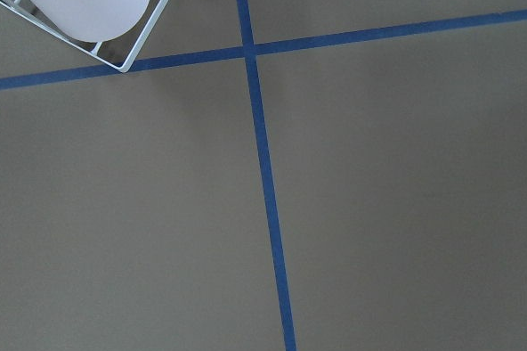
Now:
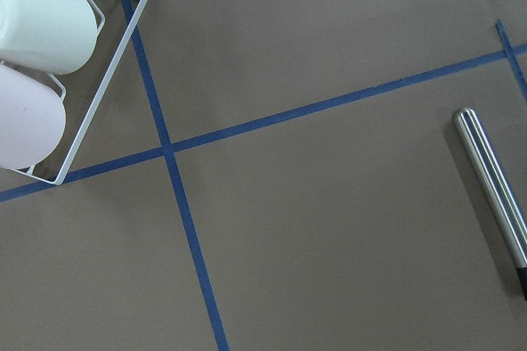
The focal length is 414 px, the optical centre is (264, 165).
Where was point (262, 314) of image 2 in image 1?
[327, 248]
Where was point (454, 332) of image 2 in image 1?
out of view
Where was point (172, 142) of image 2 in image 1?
[255, 42]
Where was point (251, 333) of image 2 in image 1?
[312, 265]
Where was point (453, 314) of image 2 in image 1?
out of view
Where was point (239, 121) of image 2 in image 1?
[335, 30]
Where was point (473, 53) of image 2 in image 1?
out of view
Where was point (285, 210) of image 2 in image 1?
[370, 141]
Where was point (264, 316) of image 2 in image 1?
[329, 250]
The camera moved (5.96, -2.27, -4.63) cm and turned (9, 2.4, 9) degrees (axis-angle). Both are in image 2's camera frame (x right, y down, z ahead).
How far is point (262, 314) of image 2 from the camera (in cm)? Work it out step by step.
Match in image 1: (327, 248)
Lens distortion: small
Without the rotation = (327, 248) rotated by (-9, -2.4, -9) degrees = (330, 307)
Shift in x = 330 - 262 = 68 px
Pixels from centre = 330 - 264 = 66 px
Depth = (focal length * move right - pixels from centre * move ahead) / shift = (414 * 5.96 - 66 * (-4.63)) / 68 = (2467.44 - (-305.58)) / 68 = 2773.02 / 68 = 40.8 cm
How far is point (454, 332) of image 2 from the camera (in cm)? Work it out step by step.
Match in image 1: out of view, so can't triangulate
Estimated depth ≈ 42.1 cm
